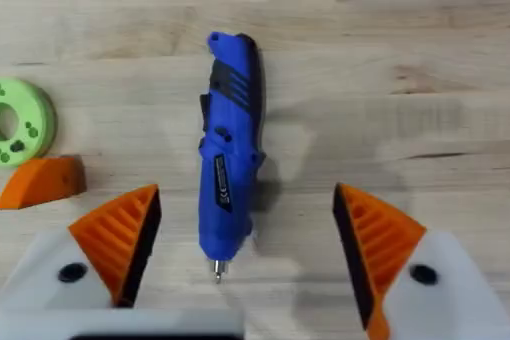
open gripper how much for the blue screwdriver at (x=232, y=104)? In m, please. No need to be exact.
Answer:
0.06 metres.
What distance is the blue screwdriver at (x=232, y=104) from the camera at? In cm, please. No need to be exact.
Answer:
32 centimetres.
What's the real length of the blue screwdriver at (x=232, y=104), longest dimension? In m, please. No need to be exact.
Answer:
0.20 metres.
